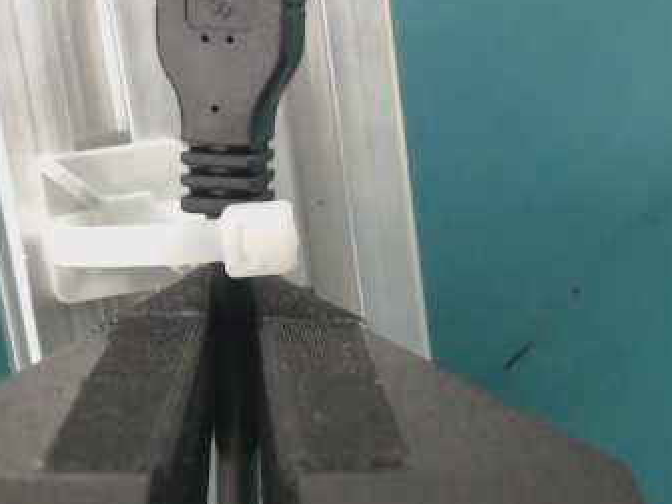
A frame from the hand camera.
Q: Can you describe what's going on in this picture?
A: A dark gripper is holding or closing around a black cable that runs along a silver metal rail. The cable ends in a molded black plug, and a white plastic tie on a mount sits around the cable just below it. A teal surface with a few dark marks fills the right side.
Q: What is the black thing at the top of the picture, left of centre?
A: It is the molded plug end of a cable, with a ribbed strain relief below it.
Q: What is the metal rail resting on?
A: The metal rail is resting on a teal surface.
Q: Tell me the distance from the viewpoint to the aluminium rail @ 37,23. Measure in inches.
A: It's roughly 6.7 inches from the lens.
Q: camera to point 147,51 longer than camera to point 167,372? Return a boolean.
A: true
Q: Compute the norm of the vector from point 167,372 to the aluminium rail @ 37,23. Measure in inches.
A: They're about 3.0 inches apart.
Q: Of point 418,322 and point 666,177, which is a longer way from the camera?
A: Point 666,177 is more distant.
